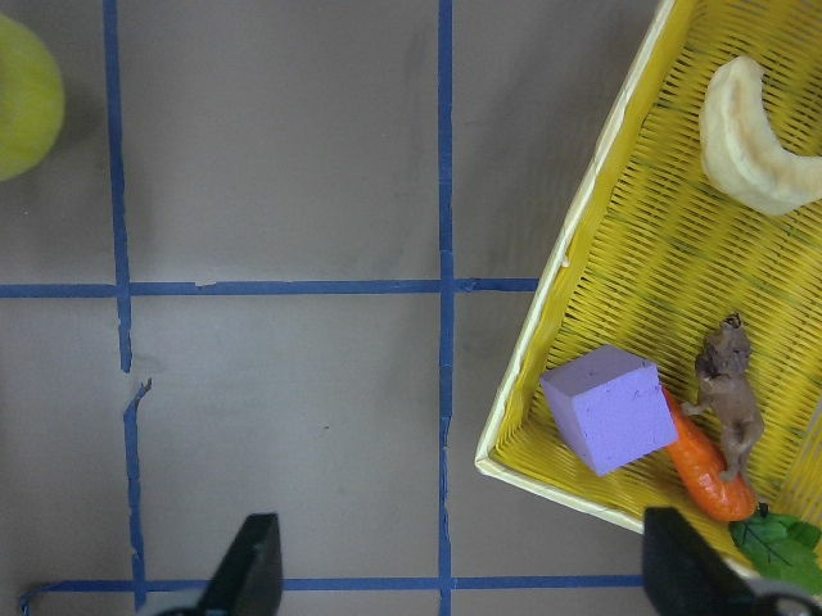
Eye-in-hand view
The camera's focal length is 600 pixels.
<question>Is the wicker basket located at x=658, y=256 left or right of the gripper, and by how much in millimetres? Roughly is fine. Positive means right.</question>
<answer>167</answer>
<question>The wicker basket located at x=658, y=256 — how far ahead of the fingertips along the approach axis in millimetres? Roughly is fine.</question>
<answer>292</answer>
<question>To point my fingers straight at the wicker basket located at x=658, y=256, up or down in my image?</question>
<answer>up</answer>
